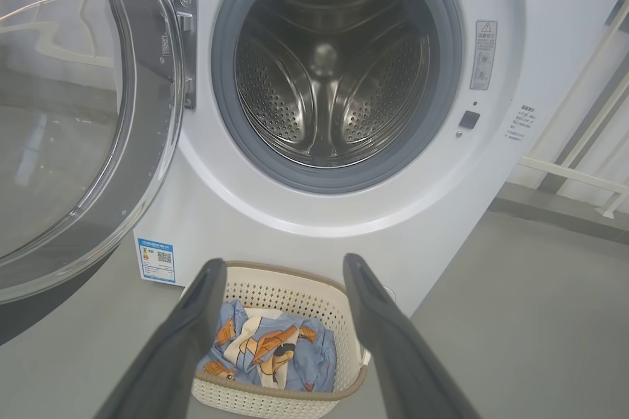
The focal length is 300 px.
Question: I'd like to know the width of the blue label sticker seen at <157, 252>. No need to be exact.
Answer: 6 cm

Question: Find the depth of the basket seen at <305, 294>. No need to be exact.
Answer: 56 cm

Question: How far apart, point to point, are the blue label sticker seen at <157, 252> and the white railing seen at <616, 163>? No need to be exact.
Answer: 179 cm

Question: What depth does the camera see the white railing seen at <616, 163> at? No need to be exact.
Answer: 121 cm

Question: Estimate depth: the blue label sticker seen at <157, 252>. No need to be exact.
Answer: 55 cm

